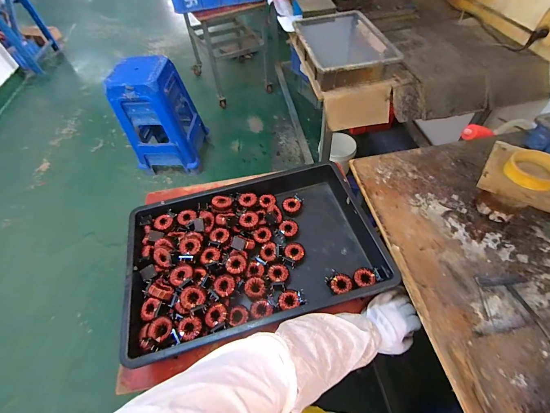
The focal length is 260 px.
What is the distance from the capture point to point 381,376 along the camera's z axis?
89.2 cm

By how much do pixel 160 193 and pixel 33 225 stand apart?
1.31m

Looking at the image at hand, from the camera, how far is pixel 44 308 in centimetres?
139.1

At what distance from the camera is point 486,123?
1.16 meters

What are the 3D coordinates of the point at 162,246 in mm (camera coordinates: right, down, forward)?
(-260, 92, 608)

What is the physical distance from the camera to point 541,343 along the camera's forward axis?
1.411 ft

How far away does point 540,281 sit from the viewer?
50.5 cm

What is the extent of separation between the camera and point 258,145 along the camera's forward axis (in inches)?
71.48

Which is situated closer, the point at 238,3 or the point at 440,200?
the point at 440,200

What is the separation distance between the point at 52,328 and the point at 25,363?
0.17 m

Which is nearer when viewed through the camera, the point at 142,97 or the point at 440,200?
the point at 440,200

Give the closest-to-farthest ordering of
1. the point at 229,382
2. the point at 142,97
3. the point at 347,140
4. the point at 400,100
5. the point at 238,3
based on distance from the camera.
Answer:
1. the point at 229,382
2. the point at 400,100
3. the point at 142,97
4. the point at 347,140
5. the point at 238,3

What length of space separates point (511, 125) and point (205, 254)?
2.980 ft

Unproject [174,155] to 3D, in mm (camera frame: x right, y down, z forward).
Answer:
(-615, -313, 1616)

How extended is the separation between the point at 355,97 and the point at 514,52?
622 millimetres

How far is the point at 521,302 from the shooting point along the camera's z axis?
48.3 centimetres

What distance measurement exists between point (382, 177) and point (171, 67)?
1.28 metres

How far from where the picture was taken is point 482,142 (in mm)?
726

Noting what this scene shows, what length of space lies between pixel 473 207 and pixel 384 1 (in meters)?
1.16

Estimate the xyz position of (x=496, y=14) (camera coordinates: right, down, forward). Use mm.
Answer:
(901, -780, 1076)

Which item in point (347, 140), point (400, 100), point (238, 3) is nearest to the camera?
point (400, 100)

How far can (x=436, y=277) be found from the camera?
0.52m

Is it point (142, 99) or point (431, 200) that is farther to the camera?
point (142, 99)
